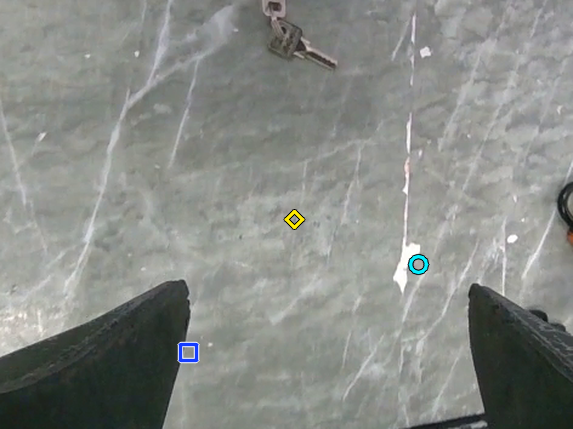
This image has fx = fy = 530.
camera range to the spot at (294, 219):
31.3 cm.
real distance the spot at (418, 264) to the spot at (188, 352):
15.3 cm.
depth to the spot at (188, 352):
31.2 cm.
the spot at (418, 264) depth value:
33.8 cm.
